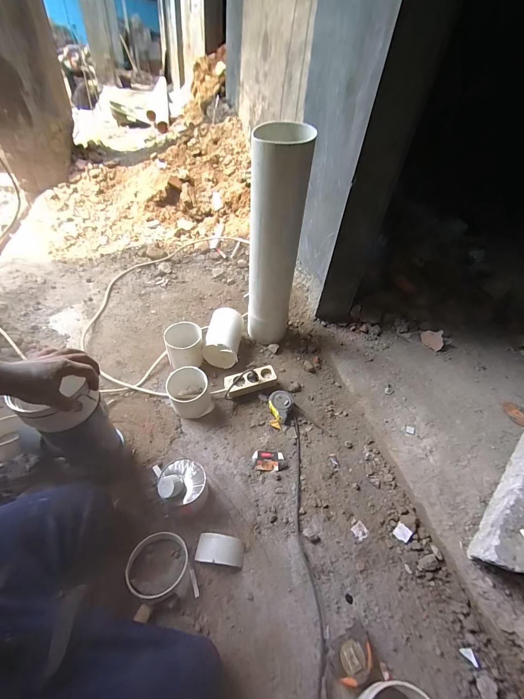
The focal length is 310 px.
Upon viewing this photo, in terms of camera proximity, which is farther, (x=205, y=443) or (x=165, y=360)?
(x=165, y=360)

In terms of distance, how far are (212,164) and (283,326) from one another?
3.990ft

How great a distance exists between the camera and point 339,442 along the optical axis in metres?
0.881

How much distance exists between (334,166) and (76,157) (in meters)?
1.750

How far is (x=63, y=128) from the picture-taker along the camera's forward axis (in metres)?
1.788

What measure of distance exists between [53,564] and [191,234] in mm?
1577

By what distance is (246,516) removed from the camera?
28.12 inches

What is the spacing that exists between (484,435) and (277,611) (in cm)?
69.8

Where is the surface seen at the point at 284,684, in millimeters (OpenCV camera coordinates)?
(40, 571, 524)

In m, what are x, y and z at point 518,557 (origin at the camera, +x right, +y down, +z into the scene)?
(0.437, 0.354, 0.517)

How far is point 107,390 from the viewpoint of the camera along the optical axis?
0.928 metres

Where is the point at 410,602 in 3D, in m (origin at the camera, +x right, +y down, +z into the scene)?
(0.308, 0.521, 0.631)

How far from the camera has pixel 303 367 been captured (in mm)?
1064

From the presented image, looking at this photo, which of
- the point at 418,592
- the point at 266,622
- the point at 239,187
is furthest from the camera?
the point at 239,187

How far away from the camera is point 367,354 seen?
1064 mm

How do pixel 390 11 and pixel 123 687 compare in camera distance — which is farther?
pixel 390 11

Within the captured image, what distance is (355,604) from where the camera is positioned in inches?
24.44

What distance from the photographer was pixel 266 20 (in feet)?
4.075

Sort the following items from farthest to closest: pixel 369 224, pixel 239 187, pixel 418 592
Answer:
1. pixel 239 187
2. pixel 369 224
3. pixel 418 592

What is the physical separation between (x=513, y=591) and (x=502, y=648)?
99 mm

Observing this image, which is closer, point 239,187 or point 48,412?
point 48,412

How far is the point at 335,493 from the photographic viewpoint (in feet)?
2.555

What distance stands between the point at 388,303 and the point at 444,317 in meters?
0.230
